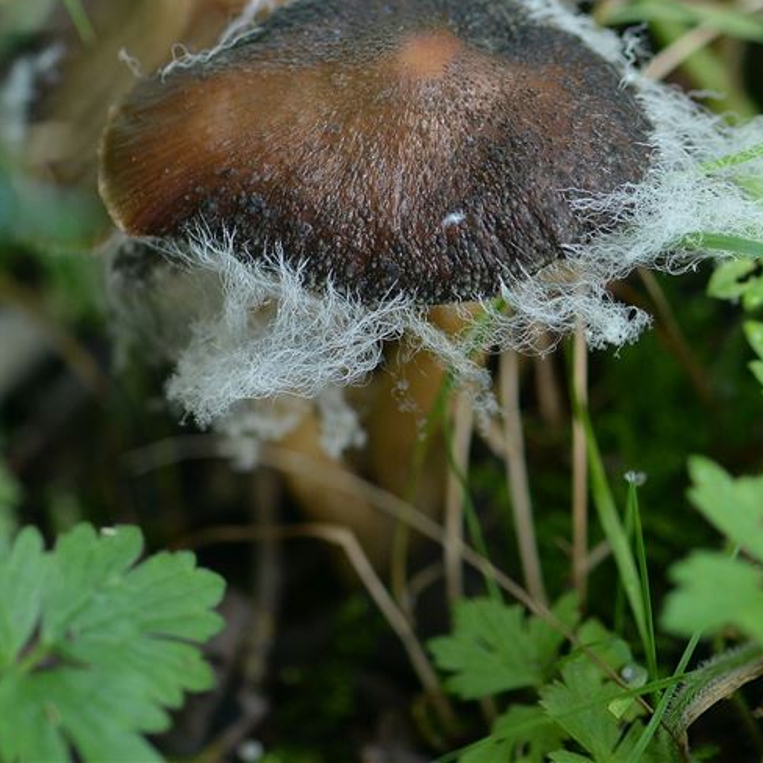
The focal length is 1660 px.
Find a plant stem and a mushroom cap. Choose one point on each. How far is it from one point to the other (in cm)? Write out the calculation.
Plant stem: pixel (521, 476), depth ≈ 19.4 cm
Mushroom cap: pixel (382, 139), depth ≈ 15.5 cm
Difference across the image ≈ 3.9 cm
Depth difference = 19.4 − 15.5 = 3.9 cm
Distance = √(difference across the image² + depth difference²) = √(3.9² + 3.9²) = 5.5 cm
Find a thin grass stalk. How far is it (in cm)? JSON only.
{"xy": [613, 519], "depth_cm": 17.6}
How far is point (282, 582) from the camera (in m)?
0.217
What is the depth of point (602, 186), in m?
0.155
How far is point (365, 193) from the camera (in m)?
0.153
